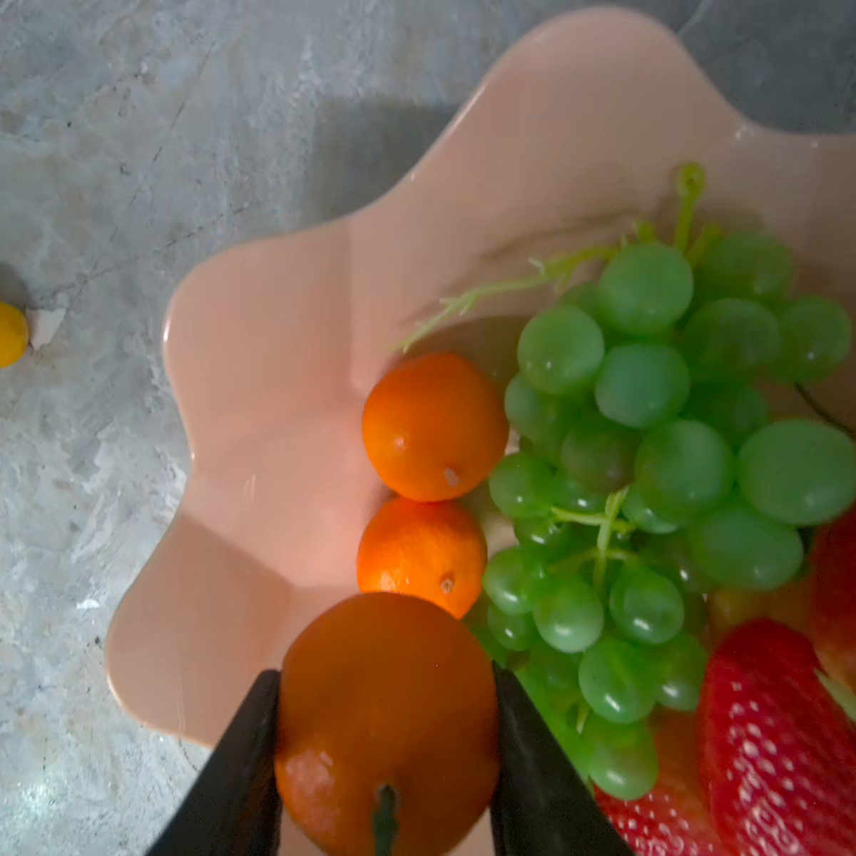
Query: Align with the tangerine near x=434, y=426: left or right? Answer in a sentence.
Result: Horizontally, the tangerine near x=434, y=426 is offset from the gripper to the right.
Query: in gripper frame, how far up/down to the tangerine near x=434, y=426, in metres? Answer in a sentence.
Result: The gripper's vertical error to the tangerine near x=434, y=426, expressed in its own frame, is 0.029 metres up.
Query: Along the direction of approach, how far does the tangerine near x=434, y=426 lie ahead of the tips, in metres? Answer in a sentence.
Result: The fingertips would come level with the tangerine near x=434, y=426 after a forward move of 0.053 metres.
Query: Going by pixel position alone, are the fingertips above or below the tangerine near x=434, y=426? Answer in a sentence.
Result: In the picture, the fingertips are below the tangerine near x=434, y=426.
